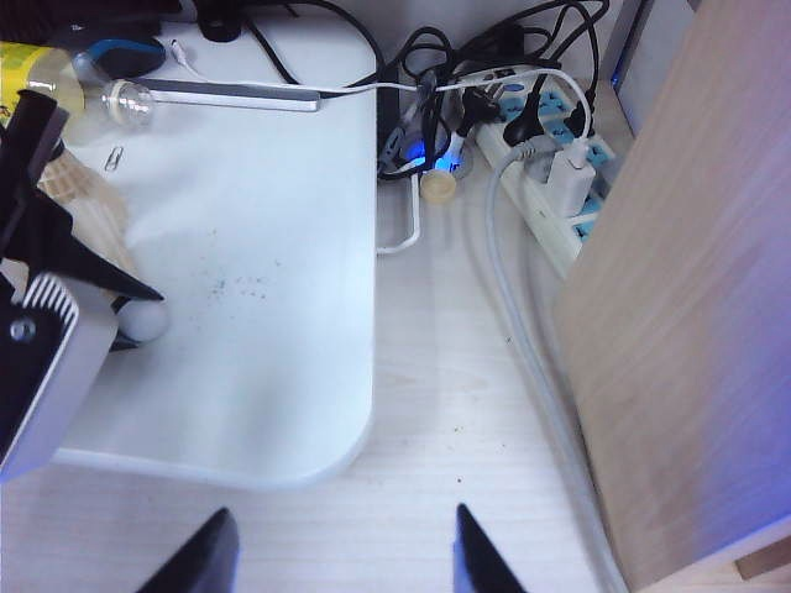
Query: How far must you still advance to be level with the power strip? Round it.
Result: Estimated 34 centimeters.
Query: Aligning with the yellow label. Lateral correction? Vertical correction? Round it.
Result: Adjust 27 centimeters left and 2 centimeters up.
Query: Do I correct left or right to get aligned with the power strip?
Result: Confirmed: right.
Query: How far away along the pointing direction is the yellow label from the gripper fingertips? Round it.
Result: It's 36 centimeters.
